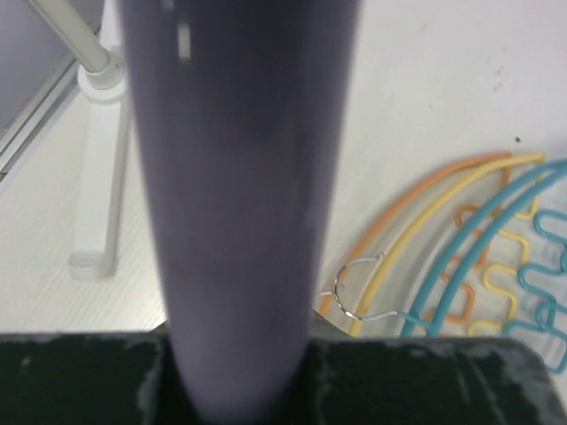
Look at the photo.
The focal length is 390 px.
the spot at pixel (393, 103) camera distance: 0.36 metres
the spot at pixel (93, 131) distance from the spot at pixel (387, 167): 0.27 metres
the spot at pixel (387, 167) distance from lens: 0.35 metres
